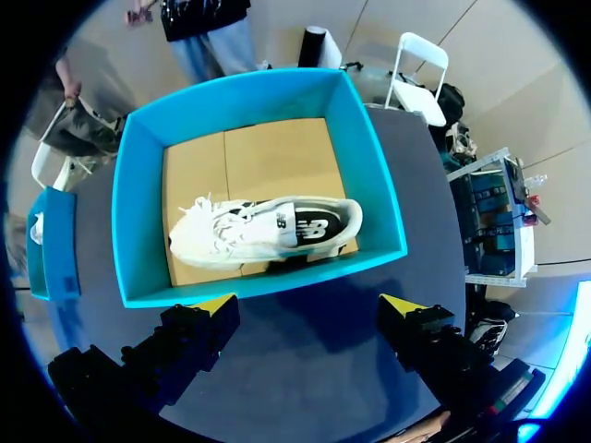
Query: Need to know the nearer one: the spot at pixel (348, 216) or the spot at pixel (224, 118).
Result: spot at pixel (348, 216)
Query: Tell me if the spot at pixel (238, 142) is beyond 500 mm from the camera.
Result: no
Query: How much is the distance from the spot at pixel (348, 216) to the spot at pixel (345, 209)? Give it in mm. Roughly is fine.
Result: 9
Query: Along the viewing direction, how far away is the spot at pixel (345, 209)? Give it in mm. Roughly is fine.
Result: 245
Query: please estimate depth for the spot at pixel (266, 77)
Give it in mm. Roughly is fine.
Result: 226
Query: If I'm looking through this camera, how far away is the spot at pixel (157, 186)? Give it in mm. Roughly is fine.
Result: 284
